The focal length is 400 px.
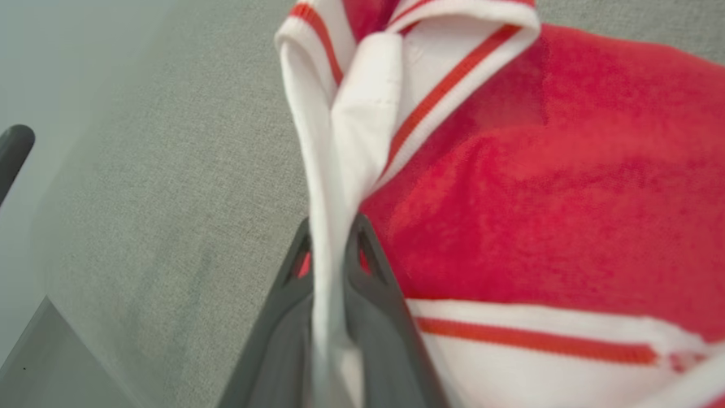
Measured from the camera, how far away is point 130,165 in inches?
13.75

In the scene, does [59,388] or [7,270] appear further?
[59,388]

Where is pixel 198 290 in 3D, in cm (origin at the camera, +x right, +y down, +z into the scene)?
(-10.6, 5.6, 25.0)

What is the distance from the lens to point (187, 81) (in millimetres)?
363

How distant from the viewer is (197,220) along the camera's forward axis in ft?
0.899

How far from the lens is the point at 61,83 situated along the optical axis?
73.2 centimetres

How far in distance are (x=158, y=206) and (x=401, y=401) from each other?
296mm

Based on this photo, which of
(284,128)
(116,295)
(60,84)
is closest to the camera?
(284,128)

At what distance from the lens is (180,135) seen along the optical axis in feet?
1.071

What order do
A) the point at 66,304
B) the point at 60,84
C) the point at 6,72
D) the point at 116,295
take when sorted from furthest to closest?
the point at 60,84 → the point at 6,72 → the point at 66,304 → the point at 116,295

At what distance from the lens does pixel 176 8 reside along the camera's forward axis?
477 mm

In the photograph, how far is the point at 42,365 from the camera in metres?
0.887

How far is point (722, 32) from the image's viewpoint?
0.176 m

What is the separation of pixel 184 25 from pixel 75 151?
194 mm

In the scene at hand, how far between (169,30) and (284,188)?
338 millimetres

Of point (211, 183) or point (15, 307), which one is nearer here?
point (211, 183)

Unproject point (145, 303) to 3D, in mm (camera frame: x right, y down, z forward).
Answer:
(-157, 72, 275)

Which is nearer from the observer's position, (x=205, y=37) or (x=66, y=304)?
(x=66, y=304)

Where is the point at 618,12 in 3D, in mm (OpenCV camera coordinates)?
(124, -93, 201)

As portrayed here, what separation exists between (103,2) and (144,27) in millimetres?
95

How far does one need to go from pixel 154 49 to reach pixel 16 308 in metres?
0.752

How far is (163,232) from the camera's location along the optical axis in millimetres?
289

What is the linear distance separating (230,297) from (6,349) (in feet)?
3.159
